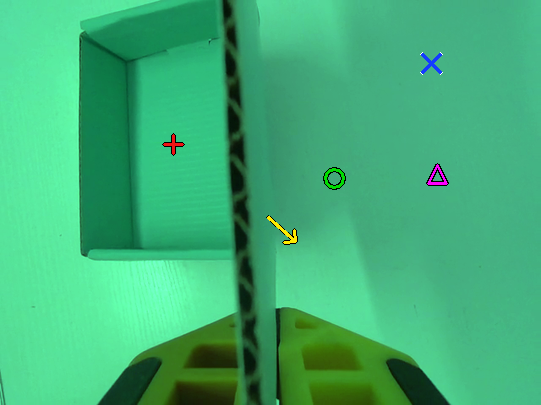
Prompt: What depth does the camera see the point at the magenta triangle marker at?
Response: around 232 millimetres

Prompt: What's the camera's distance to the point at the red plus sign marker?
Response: around 218 millimetres

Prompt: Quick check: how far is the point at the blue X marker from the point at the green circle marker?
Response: around 109 millimetres

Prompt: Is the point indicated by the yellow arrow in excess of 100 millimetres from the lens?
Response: yes

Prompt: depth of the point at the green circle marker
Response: around 239 millimetres

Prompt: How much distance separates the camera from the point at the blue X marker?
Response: around 236 millimetres

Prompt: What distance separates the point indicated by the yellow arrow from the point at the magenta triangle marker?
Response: around 112 millimetres

